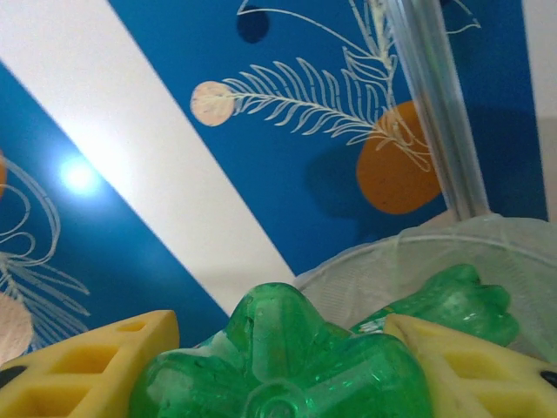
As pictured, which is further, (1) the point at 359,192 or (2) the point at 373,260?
(1) the point at 359,192

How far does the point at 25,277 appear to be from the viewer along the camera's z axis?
44.7cm

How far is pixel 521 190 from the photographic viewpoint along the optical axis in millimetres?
389

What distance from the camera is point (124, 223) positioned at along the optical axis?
0.437 metres

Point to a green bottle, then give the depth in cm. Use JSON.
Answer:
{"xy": [287, 348], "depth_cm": 6.7}

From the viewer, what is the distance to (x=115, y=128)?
38.4cm

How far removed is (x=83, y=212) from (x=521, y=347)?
0.470 m

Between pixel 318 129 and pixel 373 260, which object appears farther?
pixel 318 129

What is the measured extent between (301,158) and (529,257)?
271mm

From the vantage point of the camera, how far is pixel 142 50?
0.354 meters

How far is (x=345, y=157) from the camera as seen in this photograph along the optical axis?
0.446m

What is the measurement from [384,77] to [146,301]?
44.3cm

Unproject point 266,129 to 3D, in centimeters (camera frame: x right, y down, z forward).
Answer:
(-1.2, -9.6, 41.3)

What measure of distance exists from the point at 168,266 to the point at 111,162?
0.527 feet

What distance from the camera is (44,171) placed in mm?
392

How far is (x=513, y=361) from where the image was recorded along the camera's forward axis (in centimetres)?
6.7

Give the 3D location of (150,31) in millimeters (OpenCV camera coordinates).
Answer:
(-130, -182, 348)

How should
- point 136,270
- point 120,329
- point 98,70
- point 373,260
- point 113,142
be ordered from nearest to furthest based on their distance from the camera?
point 120,329 < point 373,260 < point 98,70 < point 113,142 < point 136,270
